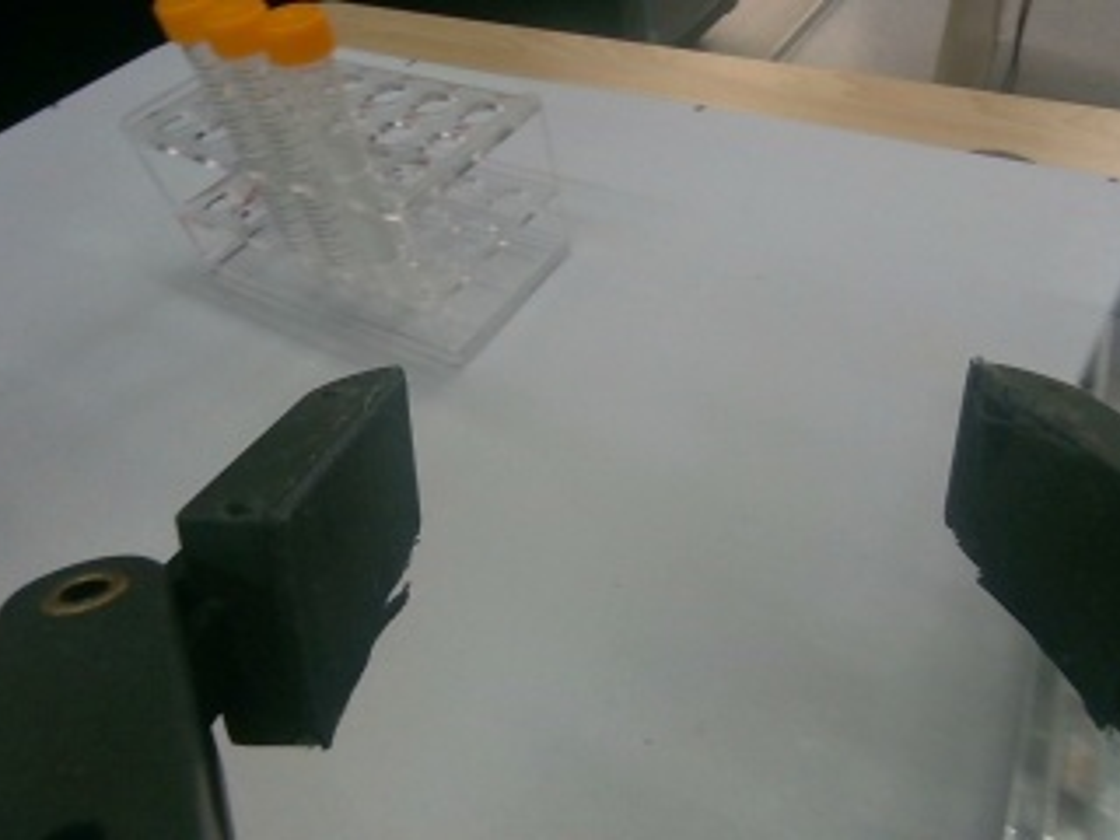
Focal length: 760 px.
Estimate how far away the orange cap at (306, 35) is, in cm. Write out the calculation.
Physical span ≈ 1.9 cm
Opposite edges: (267, 35), (334, 35)
Span in the image = 334 - 267 = 67 px
Depth = focal length × physical span / span in the image = 760 × 1.9 / 67 = 21.6 cm
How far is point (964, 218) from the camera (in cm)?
32.5
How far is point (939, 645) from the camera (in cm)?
20.8
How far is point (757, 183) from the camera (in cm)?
35.7
